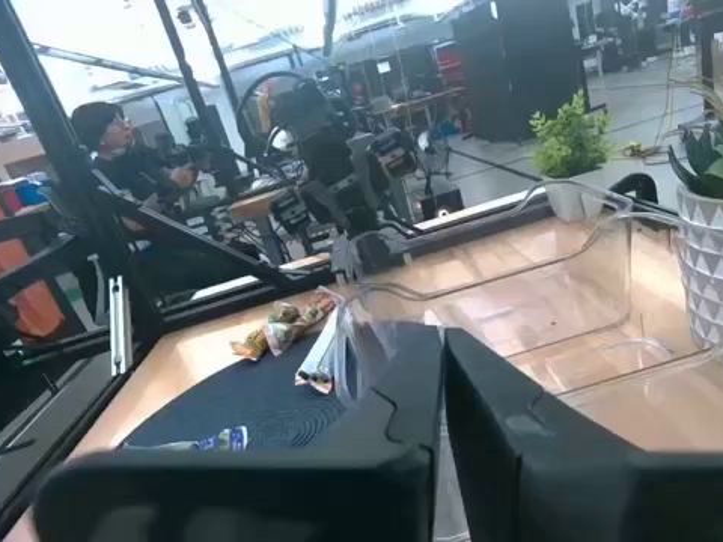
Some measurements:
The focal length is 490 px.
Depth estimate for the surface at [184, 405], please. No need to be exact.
I'd say 539 millimetres.

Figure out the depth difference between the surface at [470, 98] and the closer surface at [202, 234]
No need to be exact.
Looks like 3876 millimetres.

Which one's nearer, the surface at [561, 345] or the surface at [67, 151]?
The nearer one is the surface at [561, 345].

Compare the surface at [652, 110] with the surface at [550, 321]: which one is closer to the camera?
Going with the surface at [550, 321].

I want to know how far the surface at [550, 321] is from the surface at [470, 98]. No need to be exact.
Roughly 4595 millimetres.

